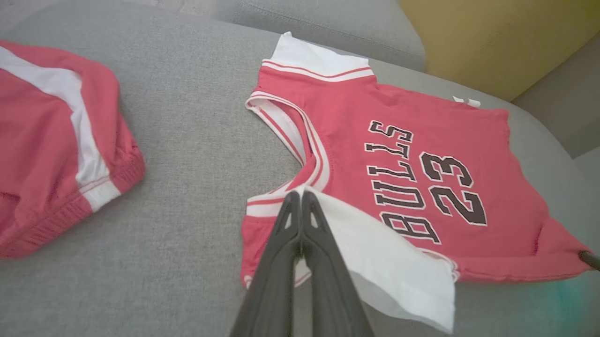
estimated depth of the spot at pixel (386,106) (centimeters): 31.8
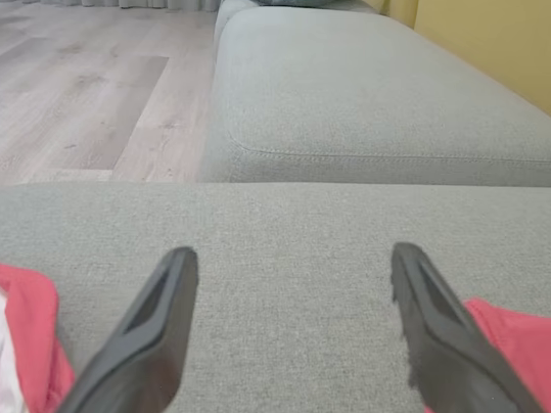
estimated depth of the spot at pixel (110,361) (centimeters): 7.5
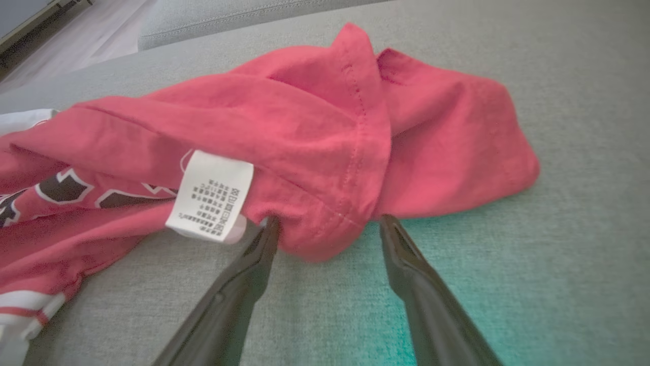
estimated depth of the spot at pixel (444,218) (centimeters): 12.3
